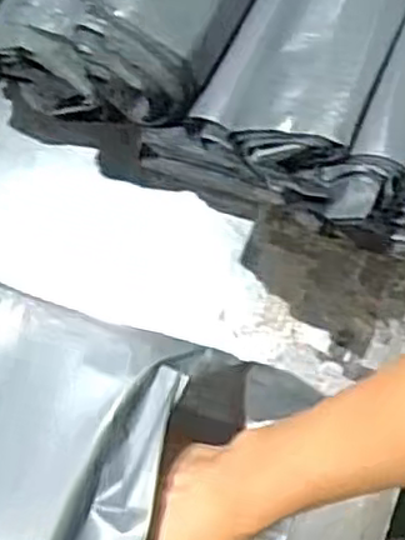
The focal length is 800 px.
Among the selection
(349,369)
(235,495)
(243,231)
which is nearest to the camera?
(235,495)

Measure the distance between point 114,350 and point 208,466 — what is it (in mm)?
80

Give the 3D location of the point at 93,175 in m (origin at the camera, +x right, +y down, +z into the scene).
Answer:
(-0.085, -0.074, 0.643)

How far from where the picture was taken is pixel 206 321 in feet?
1.881

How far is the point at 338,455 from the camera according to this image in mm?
358

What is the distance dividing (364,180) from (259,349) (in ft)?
0.456

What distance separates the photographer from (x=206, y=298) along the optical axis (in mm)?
581

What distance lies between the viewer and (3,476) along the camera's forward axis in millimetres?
409

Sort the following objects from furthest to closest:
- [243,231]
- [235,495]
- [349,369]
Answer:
[243,231] > [349,369] > [235,495]

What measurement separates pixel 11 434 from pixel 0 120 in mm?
327

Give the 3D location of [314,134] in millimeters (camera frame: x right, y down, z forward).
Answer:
(71, -86, 501)

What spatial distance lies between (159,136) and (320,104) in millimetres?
153

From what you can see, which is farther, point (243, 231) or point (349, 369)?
point (243, 231)

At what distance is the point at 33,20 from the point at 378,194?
12.02 inches

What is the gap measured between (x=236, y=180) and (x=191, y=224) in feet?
0.158

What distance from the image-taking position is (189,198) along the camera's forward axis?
0.629m

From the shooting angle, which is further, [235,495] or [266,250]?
[266,250]

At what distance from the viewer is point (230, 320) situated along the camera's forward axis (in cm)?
57.1

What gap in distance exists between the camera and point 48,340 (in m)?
0.438

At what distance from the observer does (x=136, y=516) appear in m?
0.397

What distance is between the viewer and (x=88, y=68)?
599 millimetres

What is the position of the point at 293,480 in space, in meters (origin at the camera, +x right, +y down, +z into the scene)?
(0.043, 0.099, 0.371)

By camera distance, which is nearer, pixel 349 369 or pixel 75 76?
pixel 349 369
